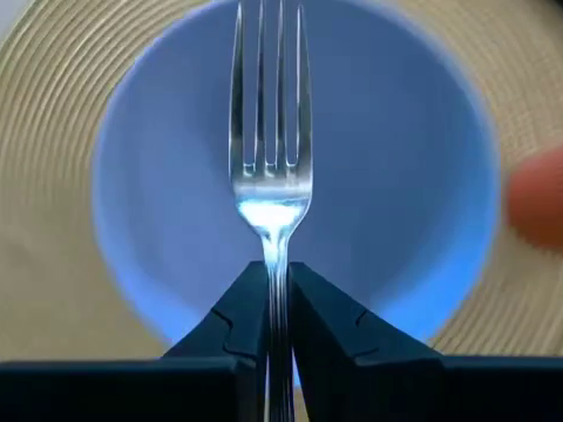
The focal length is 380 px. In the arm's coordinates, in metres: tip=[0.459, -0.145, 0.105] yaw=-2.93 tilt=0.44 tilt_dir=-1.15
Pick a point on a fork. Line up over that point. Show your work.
Fork: pixel (271, 188)
Where the gripper would land: (280, 258)
Error right in the picture ≈ -0.003 m
Error up in the picture ≈ 0.026 m
Picture right, in the arm's axes = (cos(yaw), sin(yaw)) = (cos(-2.93), sin(-2.93)) = (-0.978, -0.210)
Picture up, in the arm's axes = (-sin(yaw), cos(yaw)) = (0.210, -0.978)
Move = error right · picture right + error up · picture up = -0.003 · (-0.978, -0.210) + 0.026 · (0.210, -0.978) = (0.008, -0.025) m
Target = tip + move = (0.459, -0.145) + (0.008, -0.025) = (0.467, -0.170) m
Distance to move = √(0.008² + (-0.025)²) = 0.026 m
Lined up to begin with (within 0.02 m)? 0.026 ≥ 0.02, so no
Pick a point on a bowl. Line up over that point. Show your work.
Bowl: pixel (392, 235)
Where the gripper would land: (280, 258)
Error right in the picture ≈ 0.050 m
Error up in the picture ≈ 0.014 m
Picture right, in the arm's axes = (cos(yaw), sin(yaw)) = (cos(-2.93), sin(-2.93)) = (-0.978, -0.210)
Picture up, in the arm's axes = (-sin(yaw), cos(yaw)) = (0.210, -0.978)
Move = error right · picture right + error up · picture up = 0.050 · (-0.978, -0.210) + 0.014 · (0.210, -0.978) = (-0.046, -0.024) m
Target = tip + move = (0.459, -0.145) + (-0.046, -0.024) = (0.413, -0.169) m
Distance to move = √((-0.046)² + (-0.024)²) = 0.052 m
Lined up to begin with (within 0.02 m)? 0.052 ≥ 0.02, so no
